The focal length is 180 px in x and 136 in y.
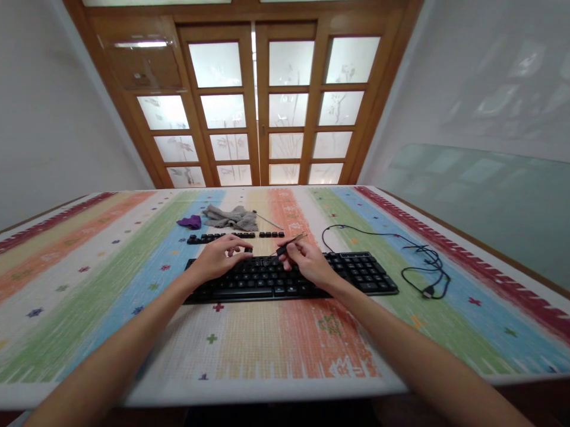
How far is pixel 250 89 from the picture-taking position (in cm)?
167.3

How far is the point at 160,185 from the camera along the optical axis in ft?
7.122

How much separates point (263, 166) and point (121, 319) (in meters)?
2.223

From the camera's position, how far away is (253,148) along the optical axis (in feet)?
6.826

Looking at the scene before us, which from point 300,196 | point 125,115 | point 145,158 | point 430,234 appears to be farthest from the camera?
point 145,158

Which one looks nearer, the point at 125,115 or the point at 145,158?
the point at 125,115

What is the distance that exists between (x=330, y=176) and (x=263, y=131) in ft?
3.517

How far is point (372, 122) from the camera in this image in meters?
2.050

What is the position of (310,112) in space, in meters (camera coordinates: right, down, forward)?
(0.247, -1.317, 1.880)

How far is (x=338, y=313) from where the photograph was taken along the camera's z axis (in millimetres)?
346

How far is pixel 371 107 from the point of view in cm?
194.9

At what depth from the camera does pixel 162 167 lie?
2033mm

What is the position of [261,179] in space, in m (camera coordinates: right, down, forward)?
(-0.309, -0.599, 2.412)

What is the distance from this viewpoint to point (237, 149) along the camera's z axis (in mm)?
2092

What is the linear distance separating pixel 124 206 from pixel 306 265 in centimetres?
80.5

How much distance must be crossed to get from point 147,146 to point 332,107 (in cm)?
197.8

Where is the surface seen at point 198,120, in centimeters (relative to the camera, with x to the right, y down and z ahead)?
(-87.7, -125.3, 178.7)

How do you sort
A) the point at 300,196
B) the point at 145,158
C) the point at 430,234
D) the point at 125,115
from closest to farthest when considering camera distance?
the point at 430,234 → the point at 300,196 → the point at 125,115 → the point at 145,158

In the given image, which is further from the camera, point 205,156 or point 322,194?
point 205,156

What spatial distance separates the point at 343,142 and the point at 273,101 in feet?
3.071

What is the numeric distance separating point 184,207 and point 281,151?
1734mm

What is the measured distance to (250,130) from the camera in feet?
6.490
